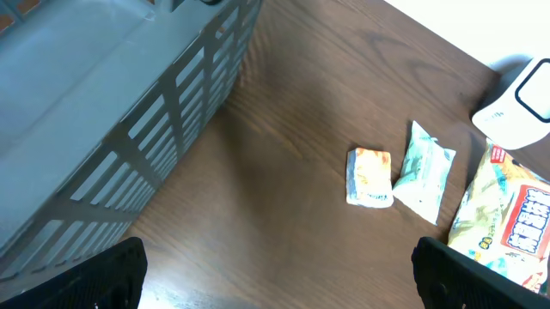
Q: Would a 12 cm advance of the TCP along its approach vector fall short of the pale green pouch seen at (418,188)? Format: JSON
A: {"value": true}
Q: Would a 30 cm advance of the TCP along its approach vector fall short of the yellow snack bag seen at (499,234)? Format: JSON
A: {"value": false}
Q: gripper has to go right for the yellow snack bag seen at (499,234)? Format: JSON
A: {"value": true}
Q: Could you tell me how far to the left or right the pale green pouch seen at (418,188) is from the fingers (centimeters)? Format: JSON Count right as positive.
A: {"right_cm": 18.6}
